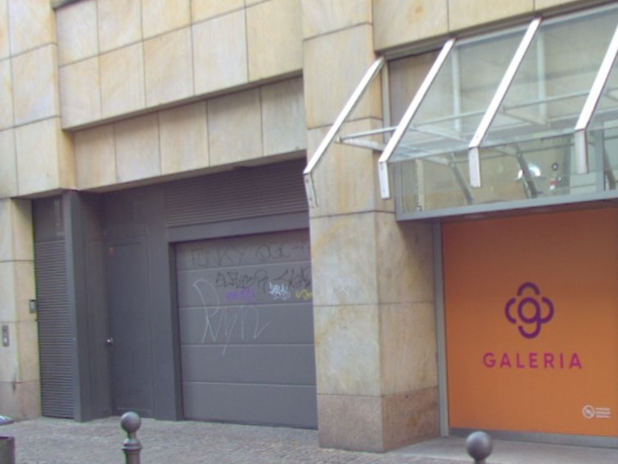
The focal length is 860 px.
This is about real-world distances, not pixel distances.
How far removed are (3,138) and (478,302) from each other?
24.4ft

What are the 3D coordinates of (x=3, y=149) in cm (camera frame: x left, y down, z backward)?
(422, -108, -1278)

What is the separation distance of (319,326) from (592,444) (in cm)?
341

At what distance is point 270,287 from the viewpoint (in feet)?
34.3

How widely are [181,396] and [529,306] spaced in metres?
5.06

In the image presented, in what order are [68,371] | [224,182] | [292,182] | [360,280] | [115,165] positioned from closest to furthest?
1. [360,280]
2. [292,182]
3. [224,182]
4. [115,165]
5. [68,371]

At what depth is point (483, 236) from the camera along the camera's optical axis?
29.0ft

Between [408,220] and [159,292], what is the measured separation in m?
4.16

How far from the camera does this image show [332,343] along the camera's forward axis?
28.8ft

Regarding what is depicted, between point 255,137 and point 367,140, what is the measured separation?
6.31 ft

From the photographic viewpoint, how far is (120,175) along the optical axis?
37.8 ft

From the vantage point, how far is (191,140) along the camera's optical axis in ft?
35.0

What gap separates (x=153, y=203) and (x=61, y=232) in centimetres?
173

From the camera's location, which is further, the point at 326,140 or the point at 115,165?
the point at 115,165

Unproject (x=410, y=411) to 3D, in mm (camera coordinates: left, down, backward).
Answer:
(-1041, 1788, -8700)

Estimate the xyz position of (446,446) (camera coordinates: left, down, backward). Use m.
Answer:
(-1.41, 2.12, -8.60)

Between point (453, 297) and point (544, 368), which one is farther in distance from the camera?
point (453, 297)

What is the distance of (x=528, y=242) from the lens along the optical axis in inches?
335

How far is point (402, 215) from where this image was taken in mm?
8661

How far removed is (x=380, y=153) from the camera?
28.2 ft

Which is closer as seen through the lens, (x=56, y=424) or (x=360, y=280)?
(x=360, y=280)

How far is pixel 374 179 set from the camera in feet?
28.1

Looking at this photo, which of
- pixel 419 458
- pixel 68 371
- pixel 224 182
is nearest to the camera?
pixel 419 458
